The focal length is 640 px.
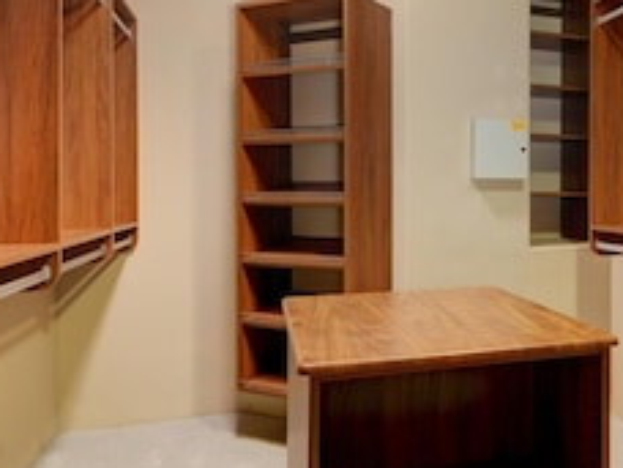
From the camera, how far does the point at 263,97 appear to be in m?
3.22

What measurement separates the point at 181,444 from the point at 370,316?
195 cm

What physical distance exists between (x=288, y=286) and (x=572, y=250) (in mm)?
1494

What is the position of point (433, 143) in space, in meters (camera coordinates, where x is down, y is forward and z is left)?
(-0.43, 2.97, -0.59)

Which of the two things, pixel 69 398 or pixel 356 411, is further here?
pixel 69 398

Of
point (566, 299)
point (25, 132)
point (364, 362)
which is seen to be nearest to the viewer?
point (364, 362)

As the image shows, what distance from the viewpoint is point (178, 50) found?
3453 mm

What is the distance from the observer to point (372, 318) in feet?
5.06

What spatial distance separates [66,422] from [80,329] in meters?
0.45

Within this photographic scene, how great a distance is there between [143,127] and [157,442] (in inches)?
59.1

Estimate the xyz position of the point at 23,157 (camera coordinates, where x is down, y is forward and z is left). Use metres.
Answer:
(-0.23, 2.19, 0.79)

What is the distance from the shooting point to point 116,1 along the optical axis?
3011 mm

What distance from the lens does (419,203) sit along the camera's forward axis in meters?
2.97

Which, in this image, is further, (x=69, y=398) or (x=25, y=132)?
(x=69, y=398)

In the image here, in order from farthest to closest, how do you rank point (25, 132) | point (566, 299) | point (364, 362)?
point (566, 299) → point (25, 132) → point (364, 362)

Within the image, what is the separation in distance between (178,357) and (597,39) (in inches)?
102

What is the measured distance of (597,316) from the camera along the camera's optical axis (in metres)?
3.13

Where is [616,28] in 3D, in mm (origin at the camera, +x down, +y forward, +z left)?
(-930, 2608, -1371)

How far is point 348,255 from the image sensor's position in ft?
9.30

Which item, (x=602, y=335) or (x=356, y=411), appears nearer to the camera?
(x=602, y=335)

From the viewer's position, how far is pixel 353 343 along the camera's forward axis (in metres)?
1.31

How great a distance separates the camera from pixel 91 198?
2932 mm

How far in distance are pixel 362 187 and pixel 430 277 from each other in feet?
1.79
